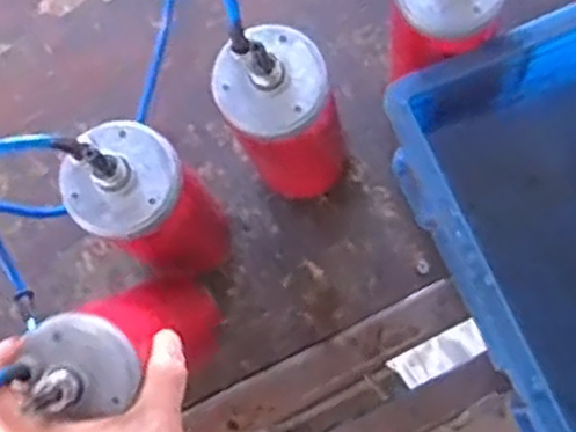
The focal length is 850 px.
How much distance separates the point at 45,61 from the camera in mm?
756

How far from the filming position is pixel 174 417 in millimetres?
490

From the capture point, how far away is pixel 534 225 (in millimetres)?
641

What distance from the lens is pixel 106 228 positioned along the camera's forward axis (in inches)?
21.21

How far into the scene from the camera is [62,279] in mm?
702

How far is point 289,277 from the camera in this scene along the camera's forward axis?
690mm

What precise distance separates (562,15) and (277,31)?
0.617 ft

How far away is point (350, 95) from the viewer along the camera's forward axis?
71.1 centimetres

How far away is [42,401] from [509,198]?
362 mm

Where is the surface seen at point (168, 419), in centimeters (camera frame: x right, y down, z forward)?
(-6.6, 11.6, 48.8)

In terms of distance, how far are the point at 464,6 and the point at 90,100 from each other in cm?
35.3

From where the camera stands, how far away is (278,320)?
680 mm

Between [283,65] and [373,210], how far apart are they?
7.32 inches

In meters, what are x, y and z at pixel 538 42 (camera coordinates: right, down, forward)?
(0.170, -0.117, 0.563)

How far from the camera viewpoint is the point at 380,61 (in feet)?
2.338

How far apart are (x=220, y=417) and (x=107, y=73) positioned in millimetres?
311

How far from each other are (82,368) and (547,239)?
0.361 meters

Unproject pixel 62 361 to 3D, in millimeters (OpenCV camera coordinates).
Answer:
(-123, 81, 483)
